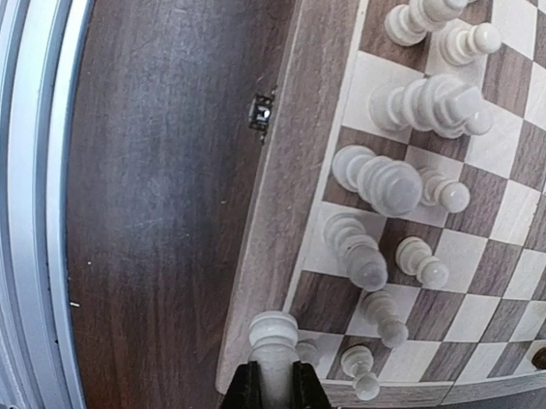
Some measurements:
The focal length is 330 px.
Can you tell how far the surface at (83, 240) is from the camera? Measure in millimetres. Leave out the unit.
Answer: 153
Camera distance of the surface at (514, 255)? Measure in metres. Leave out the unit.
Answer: 0.140
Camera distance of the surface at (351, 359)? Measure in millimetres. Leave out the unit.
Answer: 142
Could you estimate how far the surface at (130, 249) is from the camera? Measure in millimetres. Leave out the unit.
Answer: 155
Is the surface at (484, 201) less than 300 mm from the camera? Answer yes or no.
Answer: Yes
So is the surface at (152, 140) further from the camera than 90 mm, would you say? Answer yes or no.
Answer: Yes
